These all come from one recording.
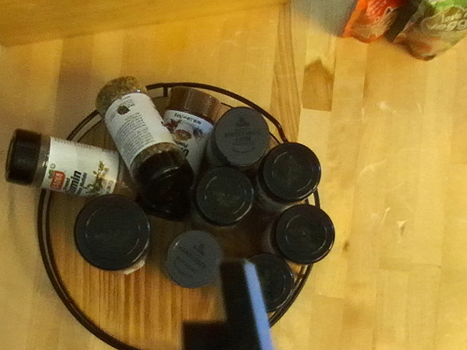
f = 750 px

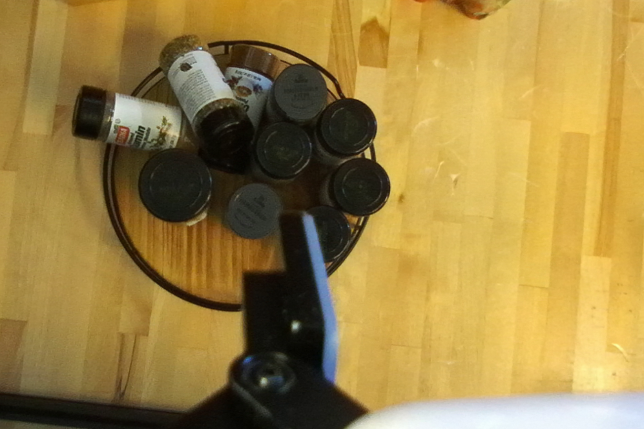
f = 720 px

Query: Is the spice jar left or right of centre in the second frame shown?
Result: Left
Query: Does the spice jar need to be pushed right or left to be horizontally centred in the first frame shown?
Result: Right
